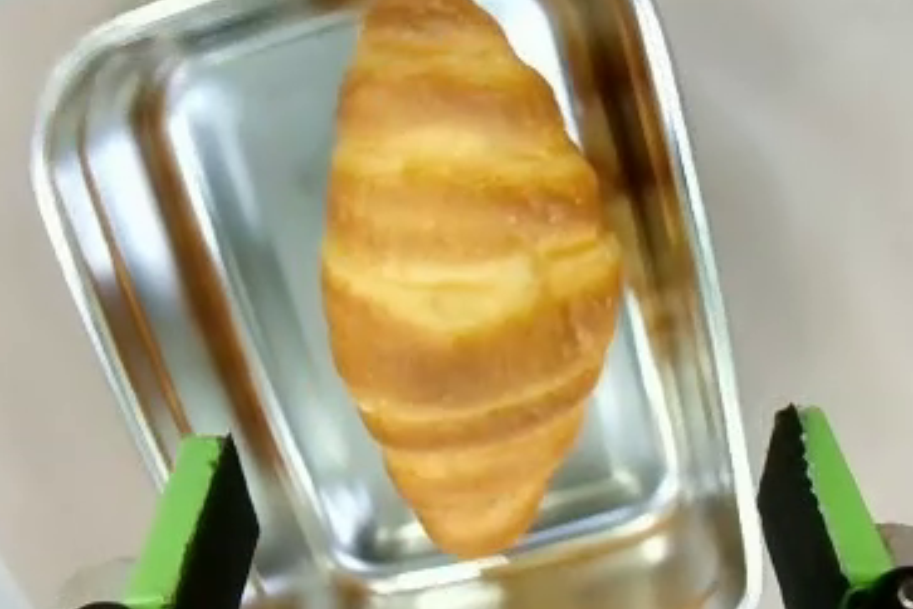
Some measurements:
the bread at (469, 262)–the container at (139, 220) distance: 7.7 cm
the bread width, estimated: 6.6 cm
